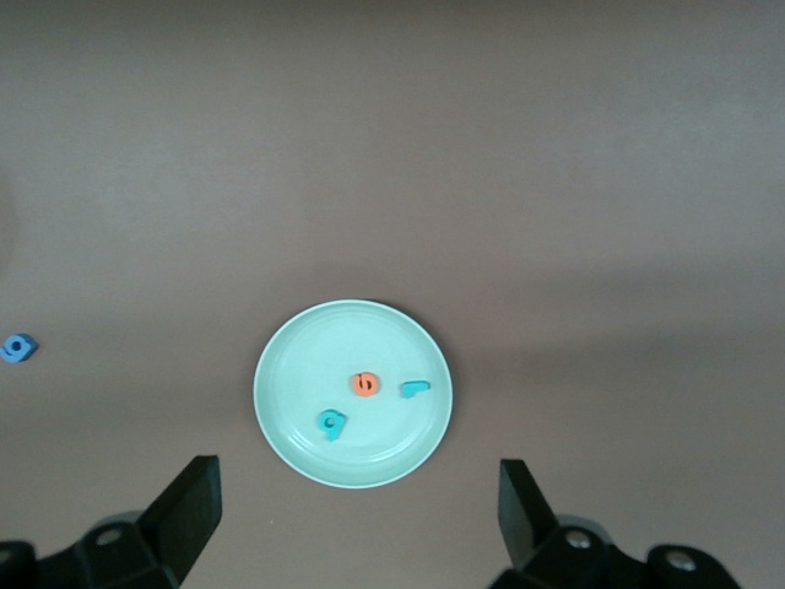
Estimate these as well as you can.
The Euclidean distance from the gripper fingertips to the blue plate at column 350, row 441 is 353 mm.
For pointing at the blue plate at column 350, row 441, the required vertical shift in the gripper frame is down.
